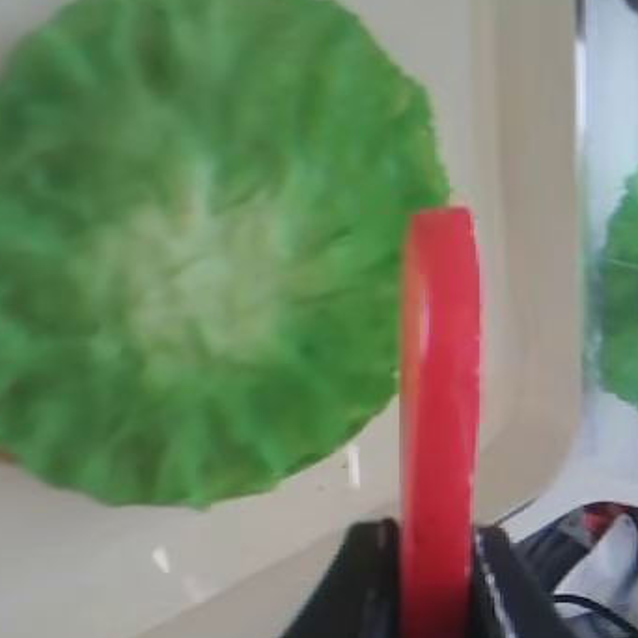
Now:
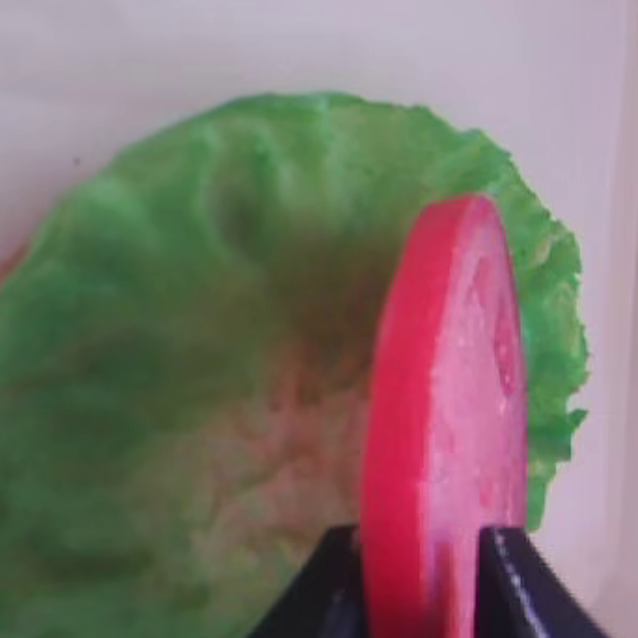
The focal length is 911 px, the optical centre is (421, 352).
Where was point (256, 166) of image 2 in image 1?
[158, 19]
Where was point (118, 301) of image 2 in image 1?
[62, 116]
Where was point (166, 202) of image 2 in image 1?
[91, 42]
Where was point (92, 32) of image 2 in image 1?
out of view
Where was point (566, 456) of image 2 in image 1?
hidden
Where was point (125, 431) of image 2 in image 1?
[76, 219]
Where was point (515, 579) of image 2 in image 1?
on the gripper
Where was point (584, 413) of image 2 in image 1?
hidden
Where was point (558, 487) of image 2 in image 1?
hidden
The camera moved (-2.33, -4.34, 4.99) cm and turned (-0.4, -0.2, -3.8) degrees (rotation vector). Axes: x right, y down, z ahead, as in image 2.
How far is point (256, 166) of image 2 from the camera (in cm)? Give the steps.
In image 1: (158, 19)
Lens distortion: small
With the camera's turn undone = (158, 19) rotated by (0.4, 0.2, 3.8) degrees = (184, -5)
Disparity in y = -5 - 166 = -171 px
Pixels from centre = -5 - 352 = -357 px
Depth = (focal length × move down - pixels from centre × move ahead) / disparity = (911 × (-4.34) - (-357) × 4.99) / (-171) = (-3953.74 - (-1781.43)) / (-171) = -2172.31 / (-171) = 12.7 cm
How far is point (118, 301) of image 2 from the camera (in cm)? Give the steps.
In image 1: (62, 116)
Lens distortion: small
With the camera's turn undone = (62, 116) rotated by (0.4, 0.2, 3.8) degrees = (82, 86)
Disparity in y = 86 - 301 = -215 px
Pixels from centre = 86 - 352 = -266 px
Depth = (focal length × move down - pixels from centre × move ahead) / disparity = (911 × (-4.34) - (-266) × 4.99) / (-215) = (-3953.74 - (-1327.34)) / (-215) = -2626.4 / (-215) = 12.2 cm
